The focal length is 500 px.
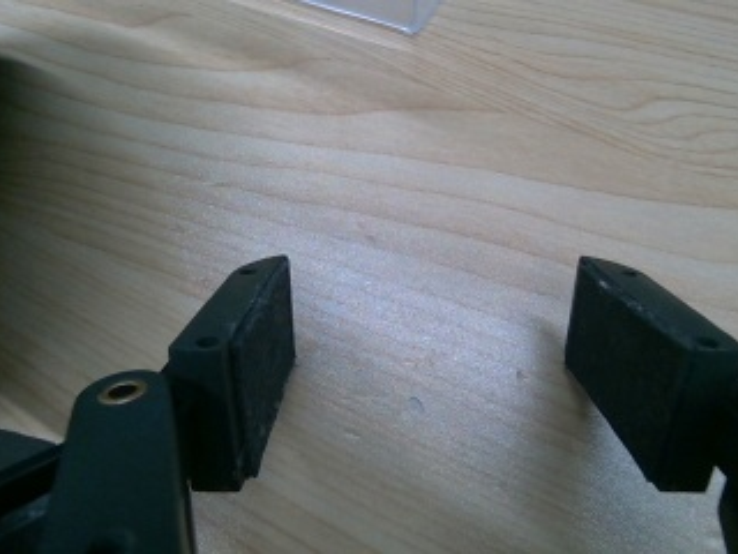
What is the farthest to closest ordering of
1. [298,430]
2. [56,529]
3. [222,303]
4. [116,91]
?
[116,91], [298,430], [222,303], [56,529]

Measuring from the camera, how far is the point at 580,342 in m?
0.094

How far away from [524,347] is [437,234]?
3.5cm

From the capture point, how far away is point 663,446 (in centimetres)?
6.7

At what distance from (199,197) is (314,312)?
4.6 cm

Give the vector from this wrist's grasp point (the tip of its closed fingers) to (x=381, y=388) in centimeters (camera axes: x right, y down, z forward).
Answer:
(-1.1, 1.7, -0.6)

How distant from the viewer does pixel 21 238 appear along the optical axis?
5.04 inches

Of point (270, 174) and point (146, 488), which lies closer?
point (146, 488)

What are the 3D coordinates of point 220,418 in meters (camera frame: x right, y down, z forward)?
(-0.020, 0.019, 0.068)

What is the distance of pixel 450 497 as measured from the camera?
0.095m

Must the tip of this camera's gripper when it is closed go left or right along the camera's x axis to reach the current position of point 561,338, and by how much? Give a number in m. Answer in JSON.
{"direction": "right", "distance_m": 0.029}

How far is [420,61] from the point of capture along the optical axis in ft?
0.506

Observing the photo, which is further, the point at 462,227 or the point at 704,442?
the point at 462,227

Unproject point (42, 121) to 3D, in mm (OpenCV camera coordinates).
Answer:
(-93, -45, 147)

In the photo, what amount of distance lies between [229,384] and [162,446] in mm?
13

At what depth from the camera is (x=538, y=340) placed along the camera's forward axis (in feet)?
0.362

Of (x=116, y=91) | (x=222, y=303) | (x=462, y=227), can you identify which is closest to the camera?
(x=222, y=303)

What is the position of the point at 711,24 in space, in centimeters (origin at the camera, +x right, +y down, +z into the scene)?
(11.4, -8.4, 16.0)

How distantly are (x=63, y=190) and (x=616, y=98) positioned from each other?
15.8 centimetres

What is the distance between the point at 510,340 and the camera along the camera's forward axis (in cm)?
11.1

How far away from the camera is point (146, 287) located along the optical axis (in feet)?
0.394

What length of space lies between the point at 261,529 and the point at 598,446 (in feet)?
0.221

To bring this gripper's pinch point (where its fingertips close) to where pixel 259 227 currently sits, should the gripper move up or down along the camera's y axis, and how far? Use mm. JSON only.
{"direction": "up", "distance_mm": 19}

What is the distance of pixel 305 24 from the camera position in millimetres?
164

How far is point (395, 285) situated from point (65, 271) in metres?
0.079

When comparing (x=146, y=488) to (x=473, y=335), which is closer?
(x=146, y=488)

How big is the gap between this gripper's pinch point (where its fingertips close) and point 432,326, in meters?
0.005
